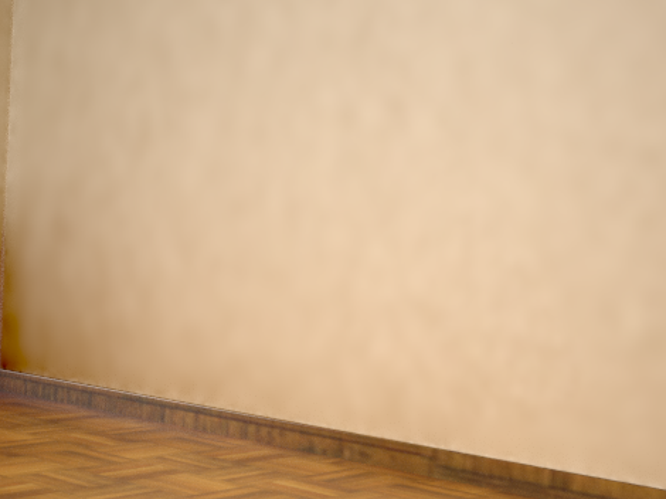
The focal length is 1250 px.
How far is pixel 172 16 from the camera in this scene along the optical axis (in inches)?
200

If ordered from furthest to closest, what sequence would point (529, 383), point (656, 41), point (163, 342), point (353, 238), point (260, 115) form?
point (163, 342) > point (260, 115) > point (353, 238) > point (529, 383) > point (656, 41)

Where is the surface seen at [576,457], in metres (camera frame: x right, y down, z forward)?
(0.73, 0.63, 3.88)

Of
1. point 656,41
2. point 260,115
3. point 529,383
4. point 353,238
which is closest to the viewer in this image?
point 656,41

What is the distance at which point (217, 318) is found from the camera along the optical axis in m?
4.88

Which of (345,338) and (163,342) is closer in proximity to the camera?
(345,338)

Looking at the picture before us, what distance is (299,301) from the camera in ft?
15.1

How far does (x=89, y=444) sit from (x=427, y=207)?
4.84ft

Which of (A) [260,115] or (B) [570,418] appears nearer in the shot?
(B) [570,418]

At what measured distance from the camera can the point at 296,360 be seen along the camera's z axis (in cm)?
461

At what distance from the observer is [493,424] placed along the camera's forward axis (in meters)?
4.07

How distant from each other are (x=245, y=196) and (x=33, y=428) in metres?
1.21

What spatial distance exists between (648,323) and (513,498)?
69cm

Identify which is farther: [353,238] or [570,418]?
[353,238]

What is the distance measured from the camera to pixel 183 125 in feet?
16.5

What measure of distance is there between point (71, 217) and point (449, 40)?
2.08 meters

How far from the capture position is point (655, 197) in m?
3.73

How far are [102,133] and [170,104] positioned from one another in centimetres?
44

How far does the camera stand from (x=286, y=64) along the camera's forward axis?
4.66 metres

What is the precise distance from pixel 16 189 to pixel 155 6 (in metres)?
1.20

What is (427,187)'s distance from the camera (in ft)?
13.9

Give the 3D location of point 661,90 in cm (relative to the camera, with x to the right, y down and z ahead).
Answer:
(95, -47, 372)

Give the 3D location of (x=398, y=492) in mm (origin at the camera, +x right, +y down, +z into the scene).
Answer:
(201, 751, 3928)
